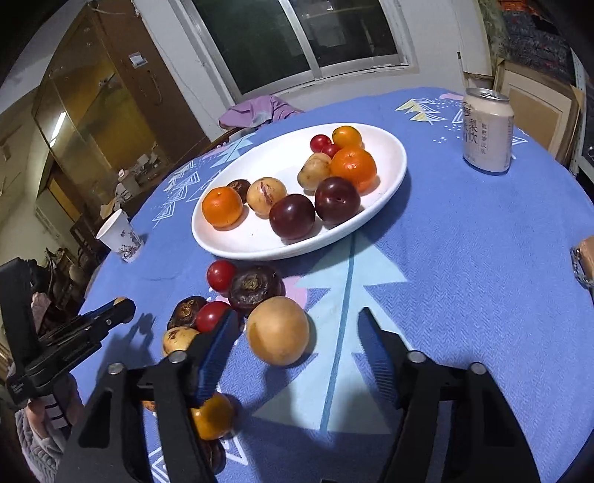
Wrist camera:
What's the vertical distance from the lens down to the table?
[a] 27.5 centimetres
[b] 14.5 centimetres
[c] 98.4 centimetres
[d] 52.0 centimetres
b

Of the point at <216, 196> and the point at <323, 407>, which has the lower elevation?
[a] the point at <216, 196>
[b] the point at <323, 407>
b

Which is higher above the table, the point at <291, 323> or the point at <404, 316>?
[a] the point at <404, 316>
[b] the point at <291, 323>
b

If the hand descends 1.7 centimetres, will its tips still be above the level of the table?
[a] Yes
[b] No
a

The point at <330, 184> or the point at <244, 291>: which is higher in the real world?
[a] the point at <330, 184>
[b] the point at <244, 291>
a

